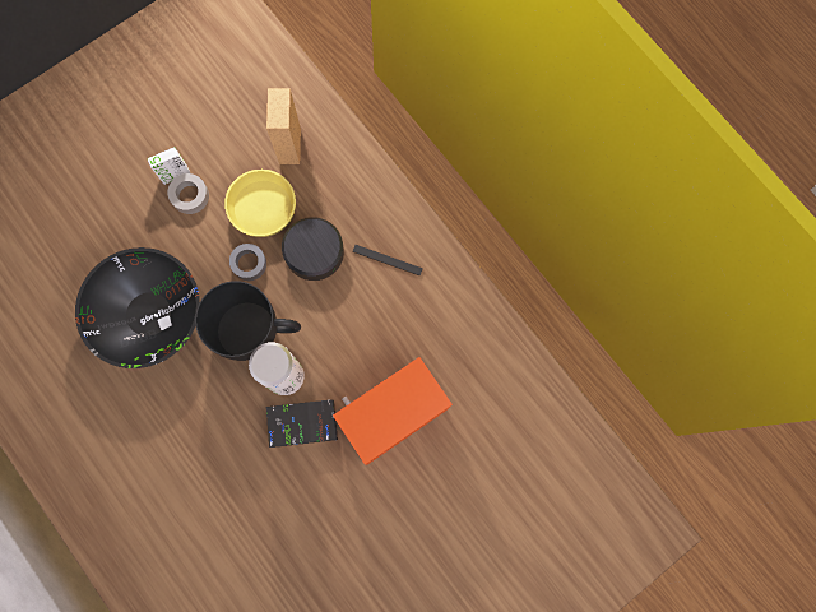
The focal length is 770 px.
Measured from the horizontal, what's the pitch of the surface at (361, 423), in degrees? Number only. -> 0
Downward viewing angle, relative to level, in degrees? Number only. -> 78
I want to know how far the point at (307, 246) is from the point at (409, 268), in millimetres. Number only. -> 147
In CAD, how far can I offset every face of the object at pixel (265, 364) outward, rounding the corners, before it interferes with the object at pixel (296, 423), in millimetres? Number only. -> 14
